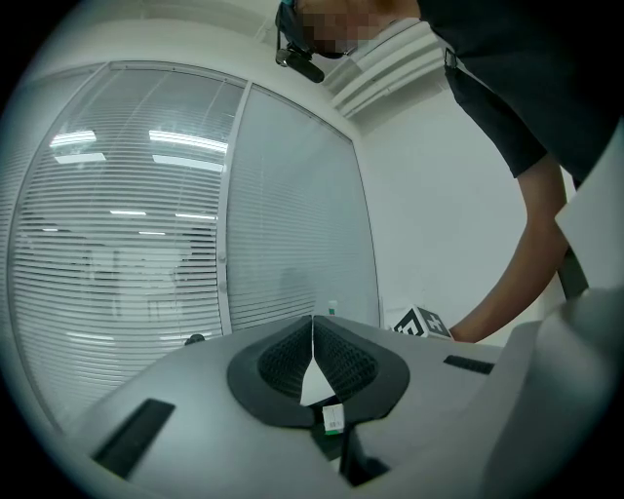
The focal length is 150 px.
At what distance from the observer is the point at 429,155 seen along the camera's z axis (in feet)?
2.943

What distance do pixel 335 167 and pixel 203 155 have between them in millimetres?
886

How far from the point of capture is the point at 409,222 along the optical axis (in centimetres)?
103.0

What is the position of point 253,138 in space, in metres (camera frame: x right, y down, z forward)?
(-0.311, -0.582, 0.636)

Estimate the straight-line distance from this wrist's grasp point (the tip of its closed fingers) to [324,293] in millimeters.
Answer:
684

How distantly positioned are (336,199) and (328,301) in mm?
666

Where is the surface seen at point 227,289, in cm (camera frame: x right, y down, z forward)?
(-31.0, 14.8, 48.1)

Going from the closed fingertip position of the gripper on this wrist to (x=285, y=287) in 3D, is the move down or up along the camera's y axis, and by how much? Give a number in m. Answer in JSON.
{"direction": "down", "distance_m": 0.118}

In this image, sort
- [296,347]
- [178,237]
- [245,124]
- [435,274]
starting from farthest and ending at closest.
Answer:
[435,274] > [245,124] > [178,237] > [296,347]

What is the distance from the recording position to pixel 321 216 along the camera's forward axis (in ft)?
2.780

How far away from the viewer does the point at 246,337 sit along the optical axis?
0.239ft

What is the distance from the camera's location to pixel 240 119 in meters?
0.596

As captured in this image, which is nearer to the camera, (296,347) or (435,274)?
(296,347)

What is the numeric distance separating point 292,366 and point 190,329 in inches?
21.47

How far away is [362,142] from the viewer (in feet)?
4.440

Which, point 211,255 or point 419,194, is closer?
point 211,255

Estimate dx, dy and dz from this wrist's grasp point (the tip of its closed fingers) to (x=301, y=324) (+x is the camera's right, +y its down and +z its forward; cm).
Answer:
(-1.6, -0.2, -1.6)

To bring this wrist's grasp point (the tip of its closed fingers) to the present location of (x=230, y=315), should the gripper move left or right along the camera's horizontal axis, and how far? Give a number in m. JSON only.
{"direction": "left", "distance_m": 0.310}

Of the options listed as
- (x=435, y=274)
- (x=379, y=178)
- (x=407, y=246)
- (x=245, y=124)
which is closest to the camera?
(x=245, y=124)

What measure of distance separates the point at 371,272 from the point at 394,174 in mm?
875

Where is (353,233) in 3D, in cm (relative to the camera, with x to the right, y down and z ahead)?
(28.7, -11.4, 102.6)

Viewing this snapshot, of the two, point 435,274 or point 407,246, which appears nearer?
point 435,274

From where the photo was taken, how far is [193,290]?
1.355ft

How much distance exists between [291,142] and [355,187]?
24.89 inches

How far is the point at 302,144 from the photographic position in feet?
2.801

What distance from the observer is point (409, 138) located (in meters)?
0.997

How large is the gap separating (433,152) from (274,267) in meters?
1.462
